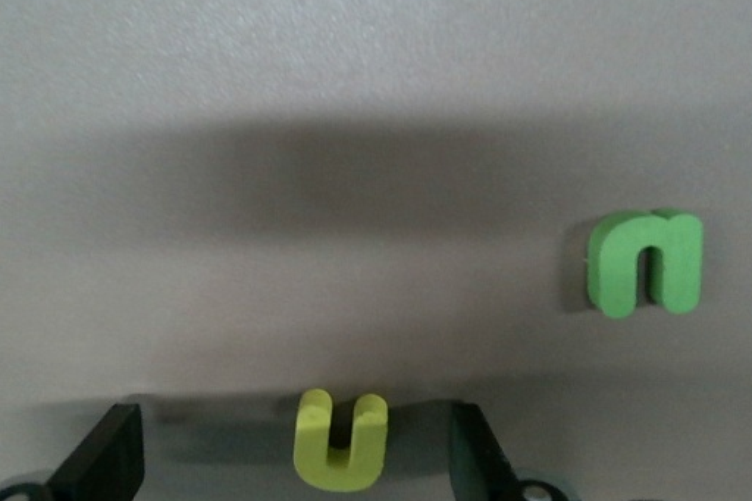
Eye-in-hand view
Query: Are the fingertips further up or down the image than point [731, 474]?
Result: In the image, the fingertips appear further up.
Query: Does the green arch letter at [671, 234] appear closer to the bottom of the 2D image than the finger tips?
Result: No.
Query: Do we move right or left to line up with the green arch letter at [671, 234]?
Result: The green arch letter at [671, 234]? right.
